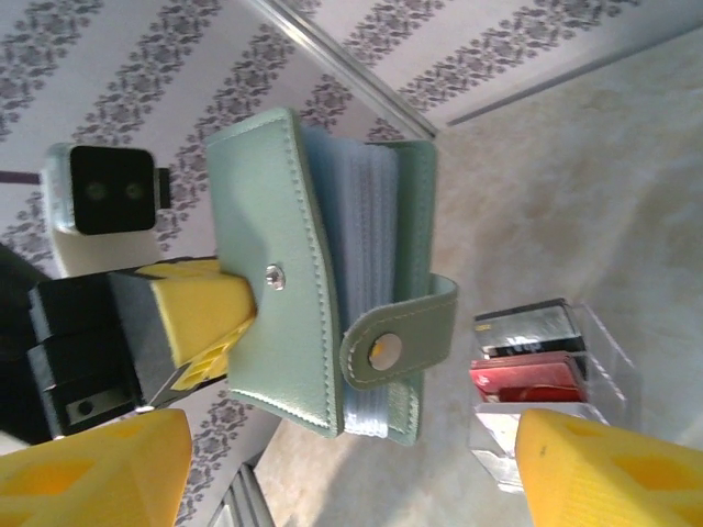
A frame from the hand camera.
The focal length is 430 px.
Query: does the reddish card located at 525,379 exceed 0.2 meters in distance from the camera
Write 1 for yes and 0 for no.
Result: 1
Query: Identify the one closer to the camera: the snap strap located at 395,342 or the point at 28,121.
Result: snap strap located at 395,342
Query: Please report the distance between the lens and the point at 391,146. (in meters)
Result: 0.132
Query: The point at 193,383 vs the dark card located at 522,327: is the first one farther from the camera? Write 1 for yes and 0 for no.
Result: 0
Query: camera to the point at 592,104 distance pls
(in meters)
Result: 0.499
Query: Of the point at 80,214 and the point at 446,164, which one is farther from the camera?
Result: point at 446,164
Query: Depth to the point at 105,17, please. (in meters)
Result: 0.665
